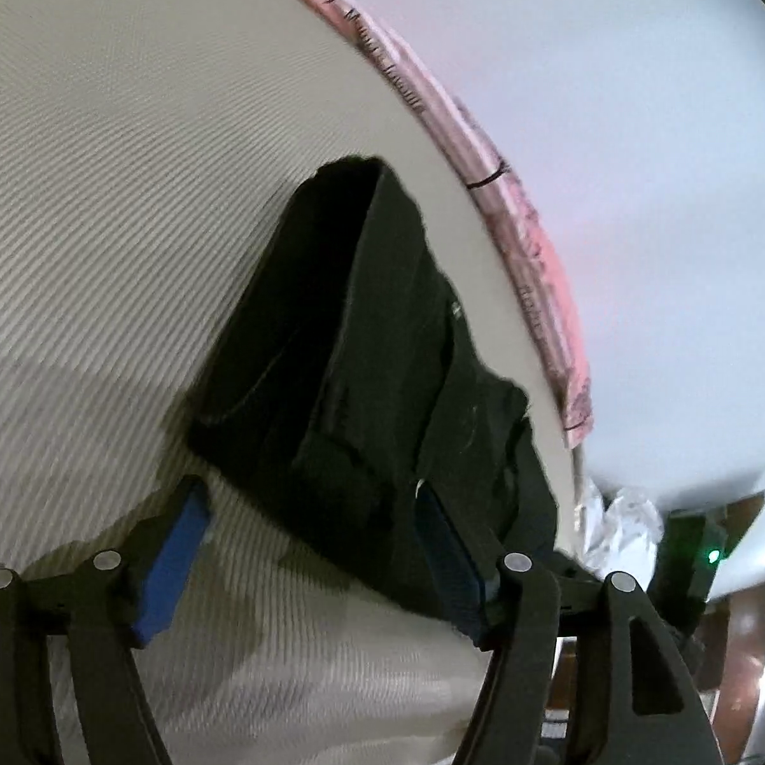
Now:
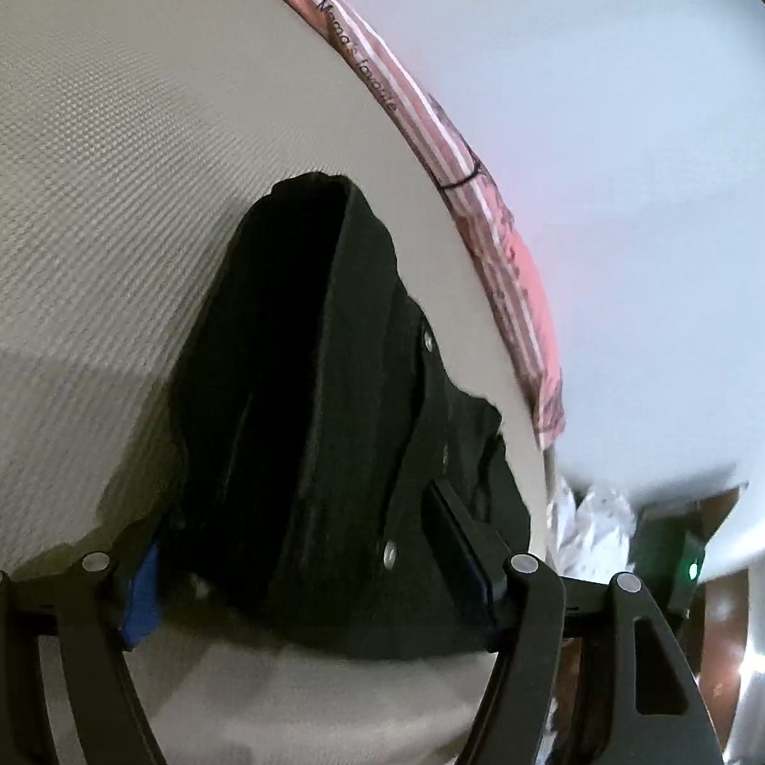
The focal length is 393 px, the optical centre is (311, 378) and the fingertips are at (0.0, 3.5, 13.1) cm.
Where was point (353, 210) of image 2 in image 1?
[385, 178]
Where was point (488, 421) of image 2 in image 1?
[515, 404]
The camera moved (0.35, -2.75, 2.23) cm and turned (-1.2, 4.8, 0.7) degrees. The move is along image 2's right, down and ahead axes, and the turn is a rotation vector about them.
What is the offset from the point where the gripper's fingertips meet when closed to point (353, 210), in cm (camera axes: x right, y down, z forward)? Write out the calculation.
Match in image 1: (385, 178)
Lens distortion: too large to triangulate
Estimated depth ≈ 12.4 cm
Right of the camera ≈ 1.4 cm
Down from the camera ≈ -5.7 cm
From the fingertips = (right, down, depth) - fingertips = (1.4, -5.7, 12.4) - (0.0, 3.5, 13.1) = (1.4, -9.2, -0.7) cm
Between the fingers? no
